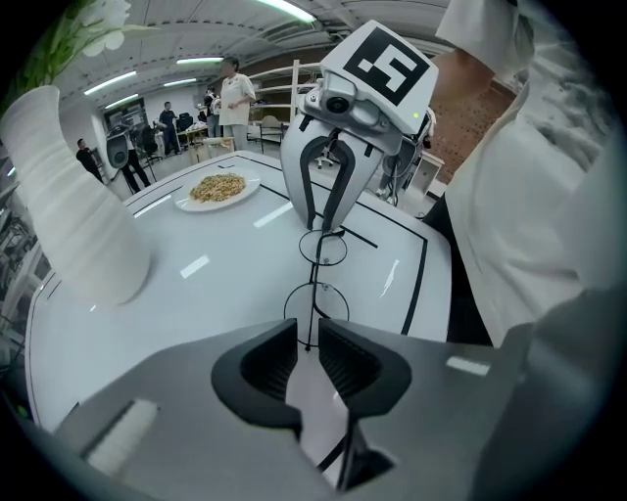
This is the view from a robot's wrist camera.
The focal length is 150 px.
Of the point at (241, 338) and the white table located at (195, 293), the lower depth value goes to the point at (241, 338).
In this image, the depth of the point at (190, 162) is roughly 2358 millimetres.
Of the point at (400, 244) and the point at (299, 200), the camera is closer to the point at (299, 200).
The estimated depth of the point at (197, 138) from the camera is 2270 millimetres.
